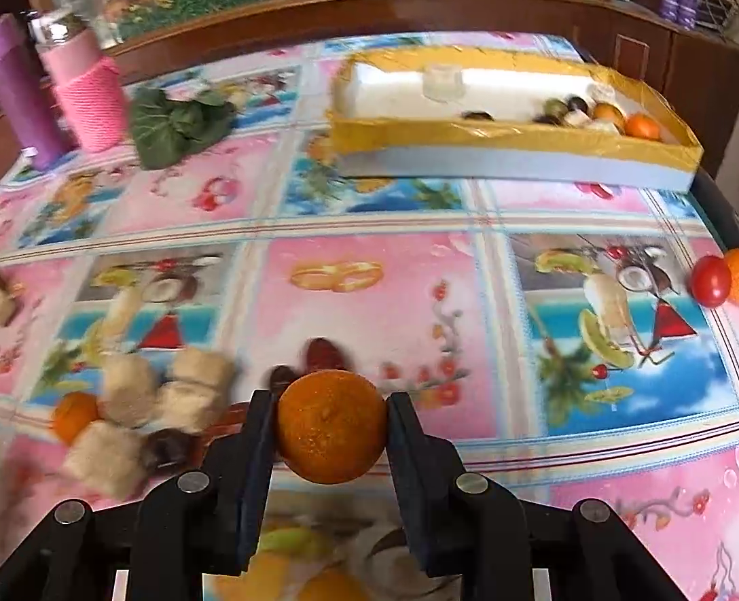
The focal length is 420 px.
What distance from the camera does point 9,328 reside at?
23.2 centimetres

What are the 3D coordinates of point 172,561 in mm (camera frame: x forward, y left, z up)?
(49, 29, -40)

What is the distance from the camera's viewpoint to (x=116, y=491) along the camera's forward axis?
5.54 inches

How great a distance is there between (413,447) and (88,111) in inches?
19.05

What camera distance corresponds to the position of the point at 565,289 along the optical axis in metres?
0.21

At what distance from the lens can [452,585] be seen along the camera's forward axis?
5.13 inches

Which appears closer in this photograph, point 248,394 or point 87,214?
point 248,394

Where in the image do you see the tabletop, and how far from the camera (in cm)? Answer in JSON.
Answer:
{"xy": [367, 294], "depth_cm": 22.4}

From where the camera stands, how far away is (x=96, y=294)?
24.4cm

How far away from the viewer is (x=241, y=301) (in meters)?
0.23

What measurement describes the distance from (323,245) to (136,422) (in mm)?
147

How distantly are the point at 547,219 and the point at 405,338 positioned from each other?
0.423 feet

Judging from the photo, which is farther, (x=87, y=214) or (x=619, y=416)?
(x=87, y=214)

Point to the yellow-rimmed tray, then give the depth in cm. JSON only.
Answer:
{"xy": [503, 149], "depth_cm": 25.5}

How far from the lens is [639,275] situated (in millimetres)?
216

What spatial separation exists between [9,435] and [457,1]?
4.216 feet

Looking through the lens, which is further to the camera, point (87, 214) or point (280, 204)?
point (87, 214)

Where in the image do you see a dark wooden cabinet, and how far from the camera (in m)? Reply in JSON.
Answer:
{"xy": [401, 19], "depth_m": 0.988}

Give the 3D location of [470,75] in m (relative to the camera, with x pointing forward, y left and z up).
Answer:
(0.368, -0.106, 0.223)

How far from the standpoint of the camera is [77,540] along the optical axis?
0.159ft

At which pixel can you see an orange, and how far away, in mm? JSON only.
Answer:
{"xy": [331, 427], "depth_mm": 101}
